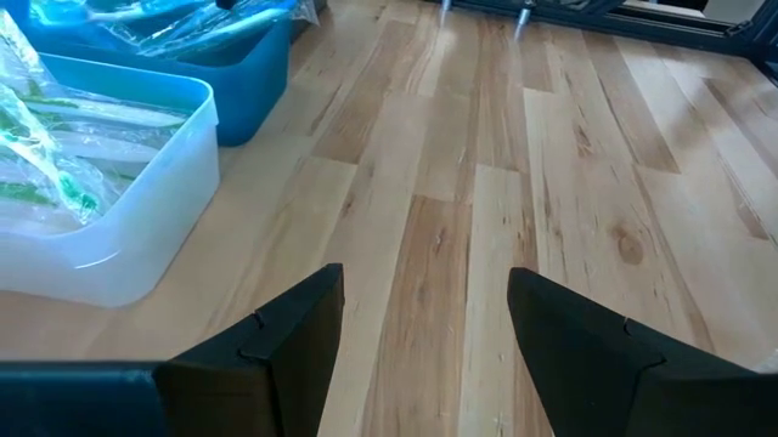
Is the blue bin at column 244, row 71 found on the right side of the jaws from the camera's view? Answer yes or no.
No
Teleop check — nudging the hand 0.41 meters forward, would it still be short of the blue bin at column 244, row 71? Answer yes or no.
No
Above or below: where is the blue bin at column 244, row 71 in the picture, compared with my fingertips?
Above
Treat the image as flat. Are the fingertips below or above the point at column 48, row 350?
Above
